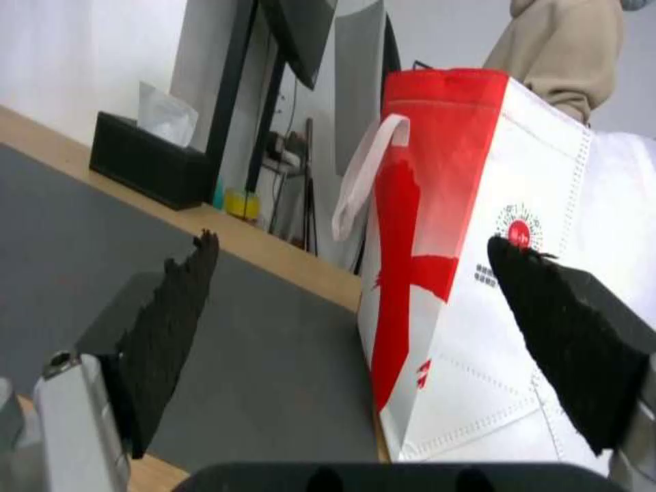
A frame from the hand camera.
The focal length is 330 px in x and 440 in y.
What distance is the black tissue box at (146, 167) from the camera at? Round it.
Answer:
70 centimetres.
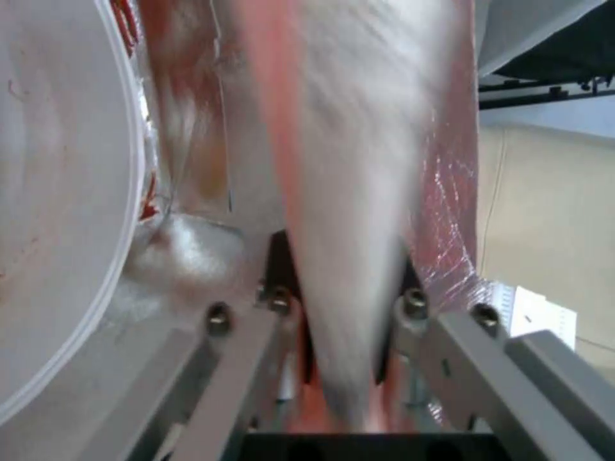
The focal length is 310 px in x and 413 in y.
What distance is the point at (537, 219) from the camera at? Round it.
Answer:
49 centimetres.
